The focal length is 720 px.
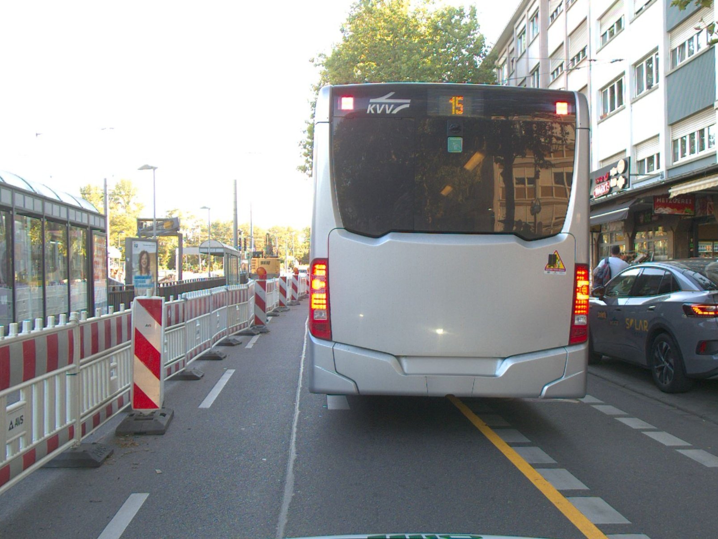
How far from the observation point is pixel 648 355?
9532 mm

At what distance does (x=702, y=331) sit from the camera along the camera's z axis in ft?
27.2

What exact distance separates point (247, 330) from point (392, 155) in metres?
10.8

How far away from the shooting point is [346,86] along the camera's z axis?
6.33m

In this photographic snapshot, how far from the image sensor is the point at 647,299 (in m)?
9.67

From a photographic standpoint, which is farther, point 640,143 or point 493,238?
point 640,143

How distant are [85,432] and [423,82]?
4.05 m

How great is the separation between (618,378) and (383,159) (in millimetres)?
5692

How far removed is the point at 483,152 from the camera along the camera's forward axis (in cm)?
623

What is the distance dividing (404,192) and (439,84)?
97 centimetres

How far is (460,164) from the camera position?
20.4 feet

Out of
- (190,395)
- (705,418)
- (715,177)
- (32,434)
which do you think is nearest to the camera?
(32,434)

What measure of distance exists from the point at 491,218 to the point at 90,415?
3.70 meters

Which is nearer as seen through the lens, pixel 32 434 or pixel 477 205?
pixel 32 434

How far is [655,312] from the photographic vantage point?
30.5 ft

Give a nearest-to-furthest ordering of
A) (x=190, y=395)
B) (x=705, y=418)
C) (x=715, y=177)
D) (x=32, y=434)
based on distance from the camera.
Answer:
(x=32, y=434) → (x=705, y=418) → (x=190, y=395) → (x=715, y=177)

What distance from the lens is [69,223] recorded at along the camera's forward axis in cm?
1411

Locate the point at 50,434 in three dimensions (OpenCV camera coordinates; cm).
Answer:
(-216, 110, 519)

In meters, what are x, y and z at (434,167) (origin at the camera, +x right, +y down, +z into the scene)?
(0.66, -0.85, 6.30)

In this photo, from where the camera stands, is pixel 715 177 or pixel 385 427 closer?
pixel 385 427

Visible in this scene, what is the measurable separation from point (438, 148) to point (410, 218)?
0.64m

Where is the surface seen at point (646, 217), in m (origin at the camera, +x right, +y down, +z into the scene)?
(10.00, -1.74, 24.81)

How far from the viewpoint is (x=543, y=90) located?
20.8 ft
